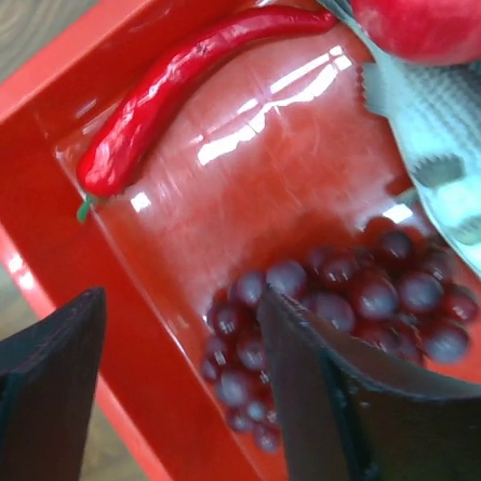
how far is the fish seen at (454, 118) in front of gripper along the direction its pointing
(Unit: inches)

3.2

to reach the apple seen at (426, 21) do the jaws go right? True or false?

true

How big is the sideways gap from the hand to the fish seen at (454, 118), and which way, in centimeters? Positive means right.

+12.1

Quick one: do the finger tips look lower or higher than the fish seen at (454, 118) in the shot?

lower

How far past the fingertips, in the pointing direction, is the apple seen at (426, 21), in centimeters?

8.2

